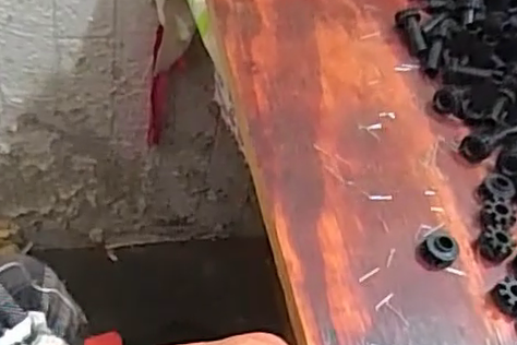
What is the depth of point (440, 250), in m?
0.376
